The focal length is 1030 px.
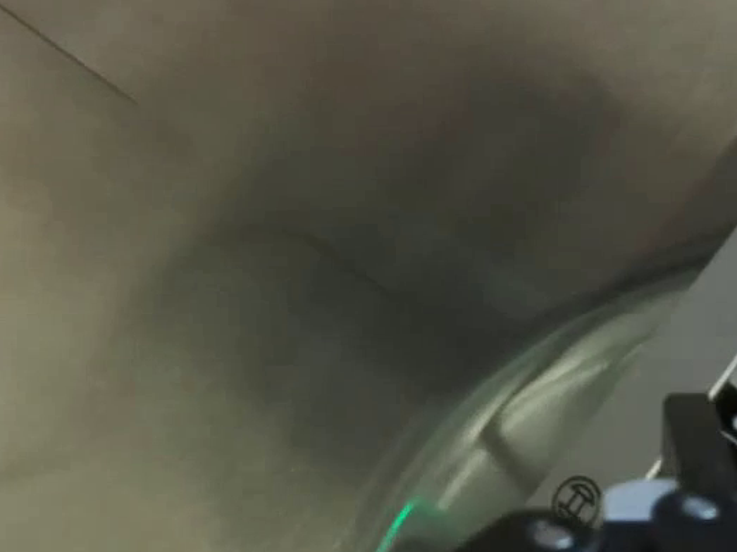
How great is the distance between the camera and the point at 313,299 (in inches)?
34.68

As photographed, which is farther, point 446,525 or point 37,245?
point 37,245

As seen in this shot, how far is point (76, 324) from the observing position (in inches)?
35.74

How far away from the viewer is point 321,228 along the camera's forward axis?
34.96 inches

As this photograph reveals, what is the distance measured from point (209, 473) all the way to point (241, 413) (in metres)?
0.057

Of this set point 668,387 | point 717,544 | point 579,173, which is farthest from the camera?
point 579,173

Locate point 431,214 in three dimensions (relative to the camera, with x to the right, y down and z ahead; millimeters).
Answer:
(53, -50, 854)

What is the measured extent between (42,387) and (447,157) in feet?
1.248

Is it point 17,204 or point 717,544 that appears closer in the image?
point 717,544

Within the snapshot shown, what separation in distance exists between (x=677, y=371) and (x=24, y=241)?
2.467ft

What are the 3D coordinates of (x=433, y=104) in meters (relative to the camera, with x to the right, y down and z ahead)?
(0.055, -0.140, 0.861)

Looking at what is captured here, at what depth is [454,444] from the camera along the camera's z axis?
258 millimetres

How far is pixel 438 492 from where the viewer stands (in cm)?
25.3

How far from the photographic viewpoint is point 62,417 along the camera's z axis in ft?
2.972

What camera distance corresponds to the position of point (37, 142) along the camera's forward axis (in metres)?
0.869

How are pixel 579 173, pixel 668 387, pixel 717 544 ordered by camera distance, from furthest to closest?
pixel 579 173, pixel 668 387, pixel 717 544

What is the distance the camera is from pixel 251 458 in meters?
0.875

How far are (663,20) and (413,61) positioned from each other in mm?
211

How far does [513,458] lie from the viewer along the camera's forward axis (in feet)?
0.795

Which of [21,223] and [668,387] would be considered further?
[21,223]

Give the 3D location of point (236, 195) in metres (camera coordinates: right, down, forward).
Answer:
(-0.106, -0.066, 0.900)

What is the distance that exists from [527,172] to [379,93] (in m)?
0.146

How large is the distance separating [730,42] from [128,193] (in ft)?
1.645
